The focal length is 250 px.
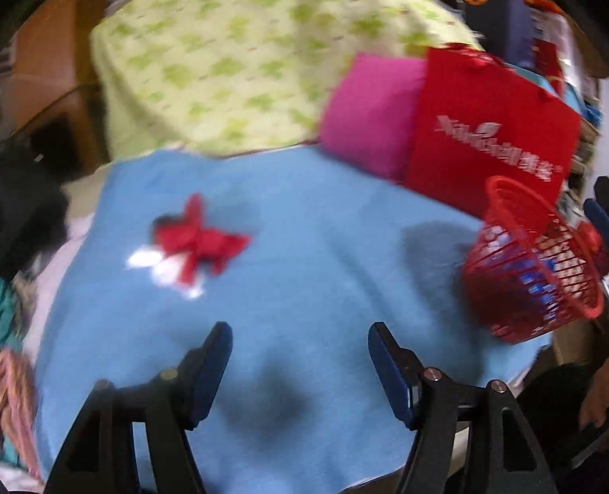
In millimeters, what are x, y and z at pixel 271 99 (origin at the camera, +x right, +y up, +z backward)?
(-125, 592, -845)

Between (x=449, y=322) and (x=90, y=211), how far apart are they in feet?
2.775

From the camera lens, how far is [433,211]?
0.443 meters

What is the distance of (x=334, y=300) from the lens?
0.286 m

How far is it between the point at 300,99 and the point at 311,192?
2.045ft

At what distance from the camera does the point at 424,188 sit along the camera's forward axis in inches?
18.47

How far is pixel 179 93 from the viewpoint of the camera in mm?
718

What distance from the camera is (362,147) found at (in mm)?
549

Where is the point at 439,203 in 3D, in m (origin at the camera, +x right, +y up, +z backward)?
(0.292, 0.097, -0.469)

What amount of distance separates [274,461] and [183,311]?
20.8 cm

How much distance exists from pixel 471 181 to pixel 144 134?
3.716 ft

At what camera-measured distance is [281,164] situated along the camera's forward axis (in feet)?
2.089

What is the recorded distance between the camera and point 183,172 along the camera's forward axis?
1.928 feet

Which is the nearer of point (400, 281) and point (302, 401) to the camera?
point (302, 401)

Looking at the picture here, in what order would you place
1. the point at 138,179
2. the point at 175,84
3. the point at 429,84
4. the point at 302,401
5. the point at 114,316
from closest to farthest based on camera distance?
the point at 302,401 → the point at 114,316 → the point at 429,84 → the point at 138,179 → the point at 175,84

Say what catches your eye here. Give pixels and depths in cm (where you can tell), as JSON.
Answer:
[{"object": "red paper bag", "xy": [491, 137], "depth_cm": 30.0}, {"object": "red mesh basket", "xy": [538, 264]}, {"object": "blue cloth", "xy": [299, 269], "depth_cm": 32.6}, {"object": "green-patterned cloth", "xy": [240, 68], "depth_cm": 77.7}, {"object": "pink cushion", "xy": [371, 112], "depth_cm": 49.7}]

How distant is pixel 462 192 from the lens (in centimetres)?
40.7

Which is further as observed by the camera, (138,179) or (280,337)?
(138,179)
